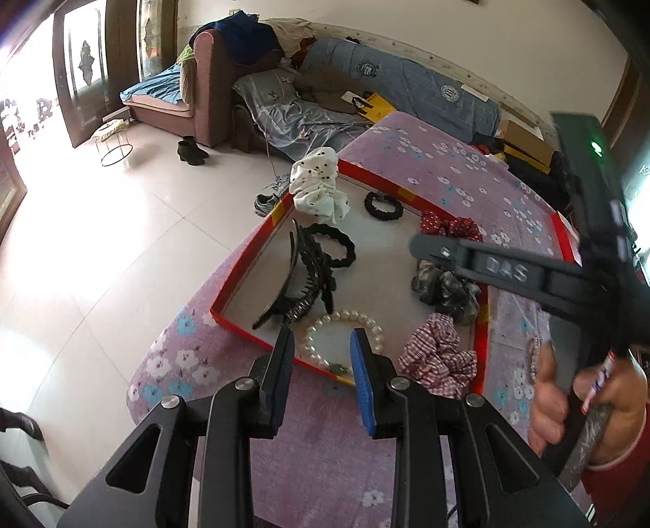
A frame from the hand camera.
- true distance the floral purple-covered table @ (467, 171) to the surface at (317, 409): 595 mm.
- the surface at (115, 355) depth estimate: 775 mm.
- the surface at (119, 331) distance from viewpoint: 834 mm.
- viewer distance to the red-rimmed tray @ (244, 264): 223 mm.
- the surface at (112, 291) depth: 918 mm.
- measured depth of the surface at (317, 409): 187 mm.
